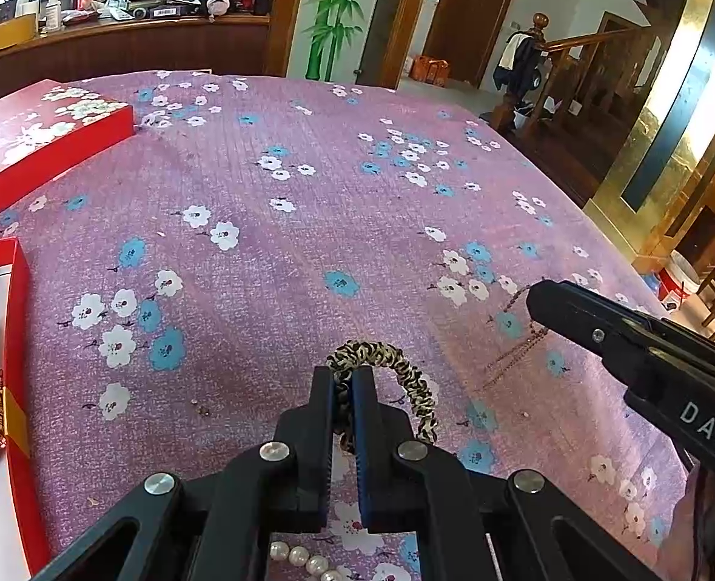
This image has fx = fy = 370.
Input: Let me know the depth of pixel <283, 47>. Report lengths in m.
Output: Approximately 0.603 meters.
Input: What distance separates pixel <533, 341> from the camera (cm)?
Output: Approximately 25.6 centimeters.
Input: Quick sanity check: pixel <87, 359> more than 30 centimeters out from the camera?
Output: No.
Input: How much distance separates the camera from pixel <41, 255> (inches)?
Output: Approximately 7.6 inches.
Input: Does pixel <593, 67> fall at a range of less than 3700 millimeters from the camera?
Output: Yes.
